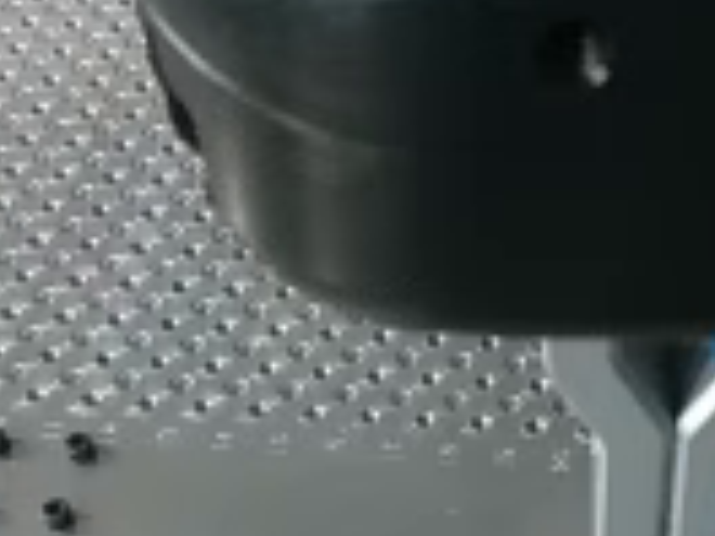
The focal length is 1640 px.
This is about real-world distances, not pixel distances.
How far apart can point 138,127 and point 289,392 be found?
0.551 ft

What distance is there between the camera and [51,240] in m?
0.667

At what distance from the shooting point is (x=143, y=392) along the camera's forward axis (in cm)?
60.4

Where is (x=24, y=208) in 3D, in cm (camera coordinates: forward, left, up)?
(68.1, 13.1, 2.2)

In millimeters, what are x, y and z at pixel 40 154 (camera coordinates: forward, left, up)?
(706, 129, 45)

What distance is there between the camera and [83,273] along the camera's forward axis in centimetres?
65.3

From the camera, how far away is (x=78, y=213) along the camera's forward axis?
2.223 ft

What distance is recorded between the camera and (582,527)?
1.789ft

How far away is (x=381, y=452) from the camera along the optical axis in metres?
0.577

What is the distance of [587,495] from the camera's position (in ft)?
1.823

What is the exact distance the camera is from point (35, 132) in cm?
71.7

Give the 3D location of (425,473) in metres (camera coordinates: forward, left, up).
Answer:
(0.568, -0.023, -0.071)

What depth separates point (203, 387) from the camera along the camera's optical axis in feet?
1.981
